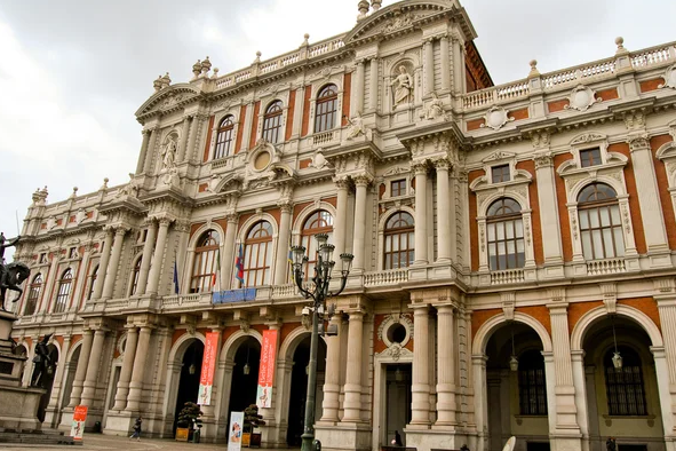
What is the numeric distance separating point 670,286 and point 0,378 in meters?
22.8

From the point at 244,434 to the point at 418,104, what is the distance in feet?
59.5

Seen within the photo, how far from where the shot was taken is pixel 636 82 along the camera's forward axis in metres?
24.0

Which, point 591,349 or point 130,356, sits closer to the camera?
point 591,349

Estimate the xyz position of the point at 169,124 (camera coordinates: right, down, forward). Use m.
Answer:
(-11.82, -7.11, 39.35)

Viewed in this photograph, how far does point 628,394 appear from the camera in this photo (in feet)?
77.3

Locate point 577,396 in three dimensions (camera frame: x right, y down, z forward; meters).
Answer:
(8.86, 6.33, 20.82)

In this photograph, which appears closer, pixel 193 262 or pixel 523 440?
pixel 523 440

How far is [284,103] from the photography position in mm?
34412

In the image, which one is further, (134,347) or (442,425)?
(134,347)

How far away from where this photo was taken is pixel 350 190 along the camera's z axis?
93.0 ft

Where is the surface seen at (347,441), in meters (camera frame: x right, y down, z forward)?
(0.37, 8.76, 22.80)

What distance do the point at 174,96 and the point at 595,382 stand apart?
31382mm

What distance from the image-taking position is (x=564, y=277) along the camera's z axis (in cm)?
2214

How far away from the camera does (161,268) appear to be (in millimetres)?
33223

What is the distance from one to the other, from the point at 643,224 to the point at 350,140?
45.1ft

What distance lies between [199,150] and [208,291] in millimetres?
10303

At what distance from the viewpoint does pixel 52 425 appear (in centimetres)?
3466

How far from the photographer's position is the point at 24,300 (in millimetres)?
44466

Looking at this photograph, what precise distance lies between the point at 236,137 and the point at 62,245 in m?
18.3

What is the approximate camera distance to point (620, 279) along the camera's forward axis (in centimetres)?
2126
